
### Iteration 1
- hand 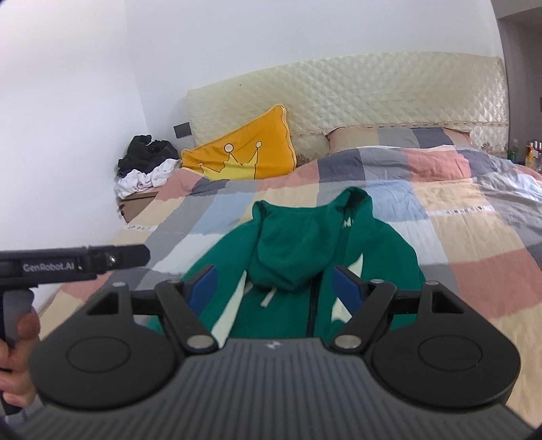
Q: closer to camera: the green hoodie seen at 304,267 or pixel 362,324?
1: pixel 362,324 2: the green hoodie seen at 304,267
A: 1
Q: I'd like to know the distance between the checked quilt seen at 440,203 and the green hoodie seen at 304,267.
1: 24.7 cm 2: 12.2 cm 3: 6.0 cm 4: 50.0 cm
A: 4
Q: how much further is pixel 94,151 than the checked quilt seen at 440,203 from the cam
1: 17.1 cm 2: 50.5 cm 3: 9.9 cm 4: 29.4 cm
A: 2

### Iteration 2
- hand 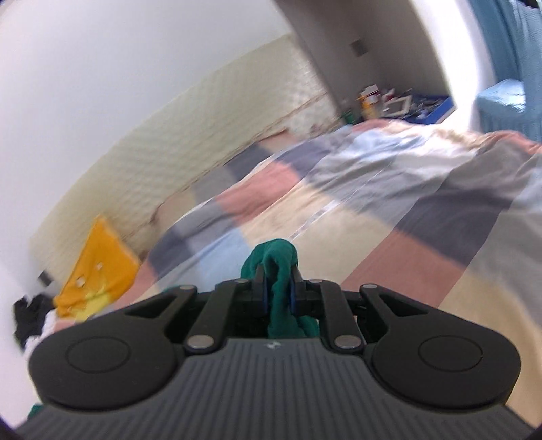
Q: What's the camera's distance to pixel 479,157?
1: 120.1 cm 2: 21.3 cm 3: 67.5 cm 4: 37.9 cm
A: 4
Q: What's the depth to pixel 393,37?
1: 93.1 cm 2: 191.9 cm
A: 1

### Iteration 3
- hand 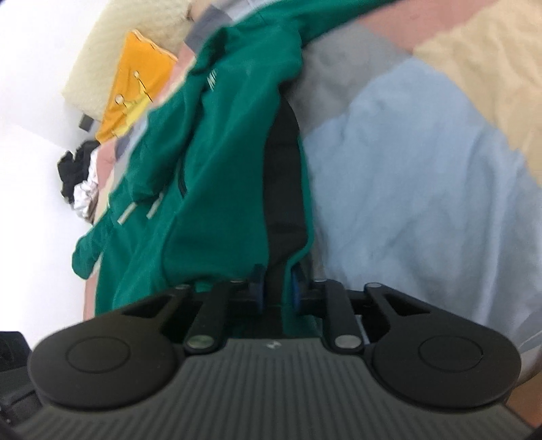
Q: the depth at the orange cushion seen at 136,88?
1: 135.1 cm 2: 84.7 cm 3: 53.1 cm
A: 2

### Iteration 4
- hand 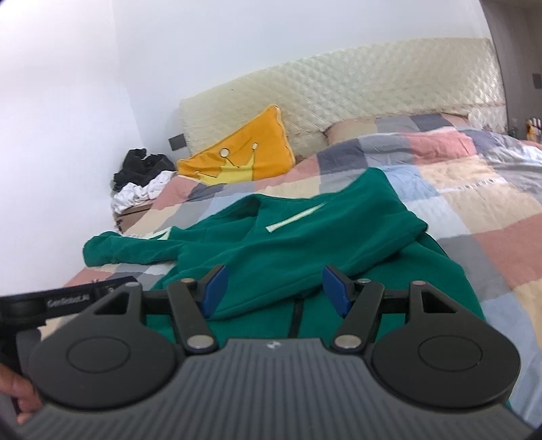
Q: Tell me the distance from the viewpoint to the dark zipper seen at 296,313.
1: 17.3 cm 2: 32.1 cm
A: 2
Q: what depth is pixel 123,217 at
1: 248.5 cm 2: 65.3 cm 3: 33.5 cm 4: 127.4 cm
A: 4
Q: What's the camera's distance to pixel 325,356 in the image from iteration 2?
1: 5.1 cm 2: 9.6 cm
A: 1
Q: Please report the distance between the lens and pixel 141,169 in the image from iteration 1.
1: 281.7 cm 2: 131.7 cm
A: 2
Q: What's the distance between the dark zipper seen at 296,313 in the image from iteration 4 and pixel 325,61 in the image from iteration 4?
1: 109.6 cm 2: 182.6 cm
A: 1
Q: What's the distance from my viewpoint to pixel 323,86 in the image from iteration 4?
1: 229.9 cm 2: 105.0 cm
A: 2
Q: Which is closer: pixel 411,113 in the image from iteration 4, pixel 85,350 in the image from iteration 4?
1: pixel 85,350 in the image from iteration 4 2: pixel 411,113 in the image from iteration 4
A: 1
